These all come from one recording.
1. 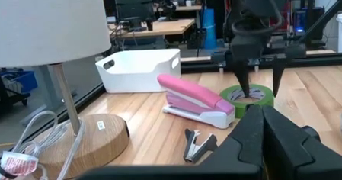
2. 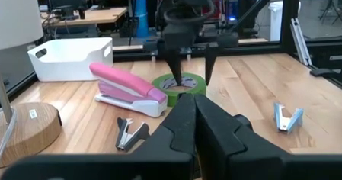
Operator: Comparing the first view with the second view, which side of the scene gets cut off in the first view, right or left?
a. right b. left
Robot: a.
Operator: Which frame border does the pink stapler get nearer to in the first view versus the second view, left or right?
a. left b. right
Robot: b.
